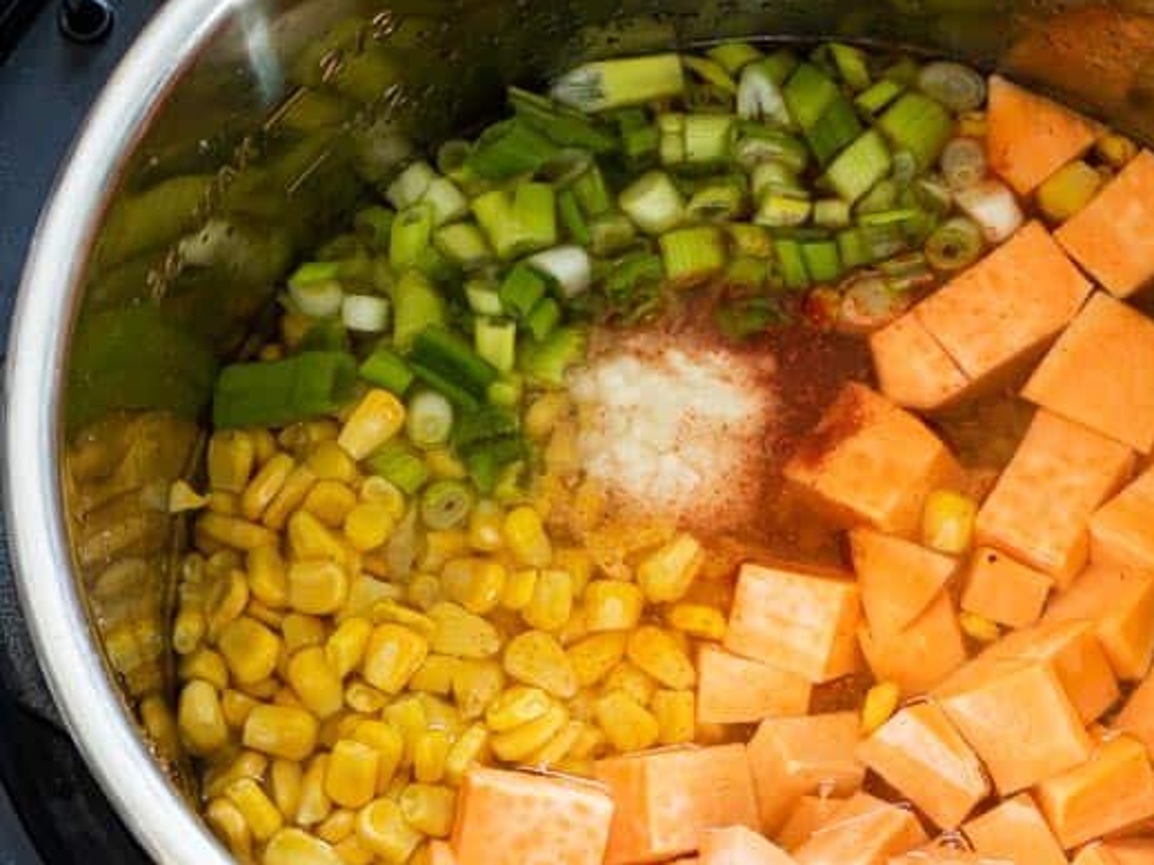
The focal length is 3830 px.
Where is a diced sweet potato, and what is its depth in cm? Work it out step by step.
Position in the image: (1052, 494)
Endpoints: (1017, 557), (1090, 428)
Apparent size = √((1090 - 1017)² + (557 - 428)²) = 148 px
Real size ≈ 2.6 cm
Distance from the camera = focal length · real size / apparent size = 3830 · 2.6 / 148 = 67.3 cm
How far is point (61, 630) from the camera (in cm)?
56.6
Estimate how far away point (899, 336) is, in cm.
69.8
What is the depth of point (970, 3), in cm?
71.0
